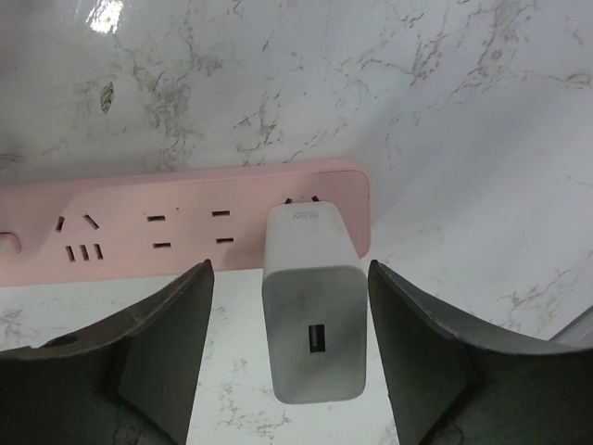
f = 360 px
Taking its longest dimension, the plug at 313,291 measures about 7.4 cm.
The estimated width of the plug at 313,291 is 3.1 cm.
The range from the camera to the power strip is 15.7 cm.
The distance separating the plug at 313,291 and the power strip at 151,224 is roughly 8.6 cm.
